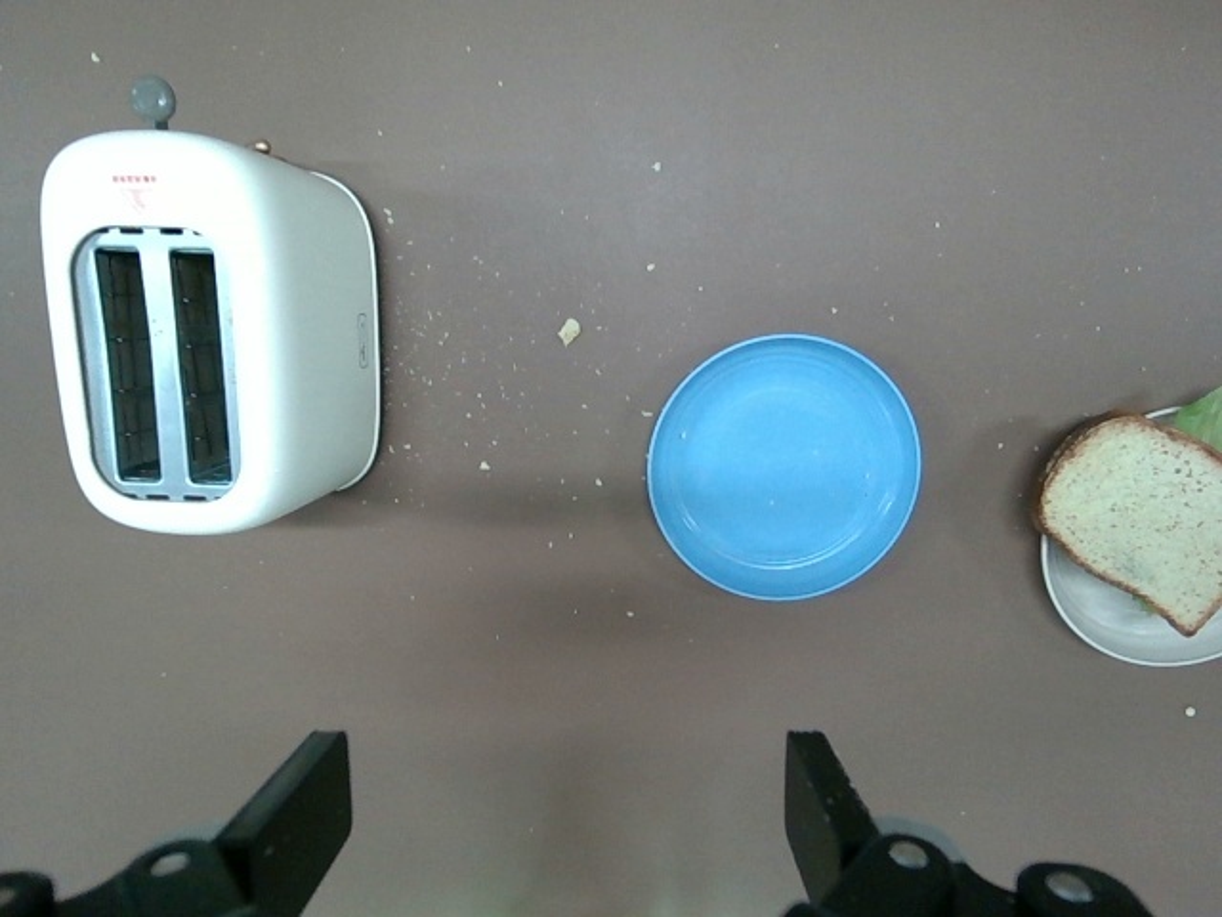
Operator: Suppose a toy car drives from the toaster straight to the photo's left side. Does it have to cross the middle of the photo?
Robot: No
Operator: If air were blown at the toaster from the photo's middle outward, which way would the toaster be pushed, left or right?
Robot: Left
